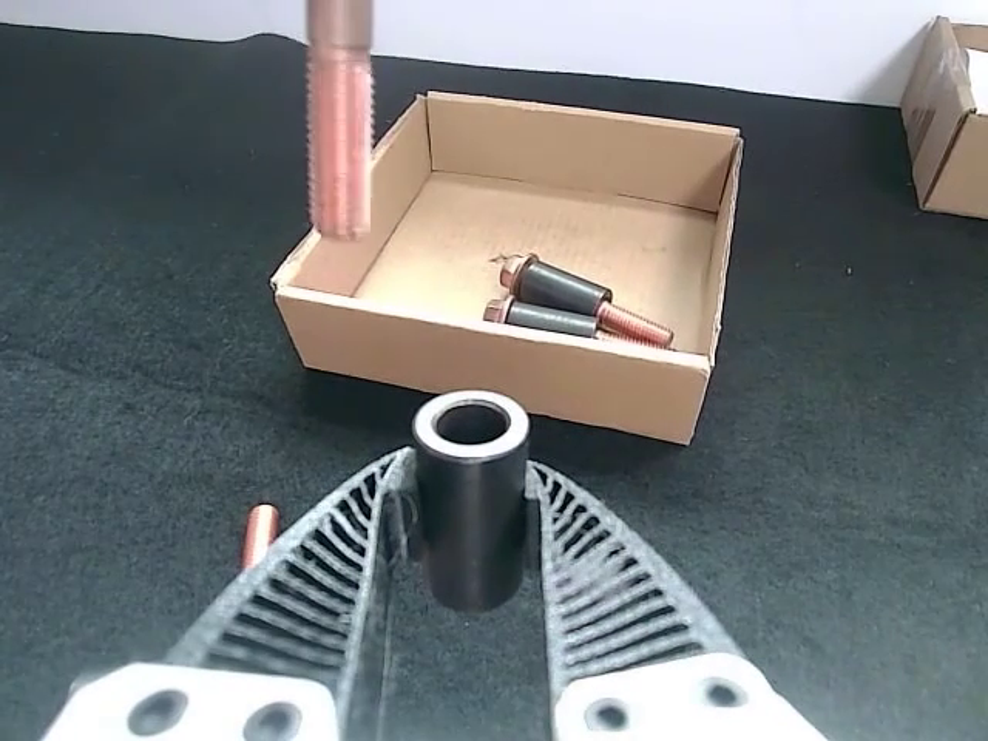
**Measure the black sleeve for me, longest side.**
Best guess, 39 millimeters.

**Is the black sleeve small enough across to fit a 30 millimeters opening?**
yes

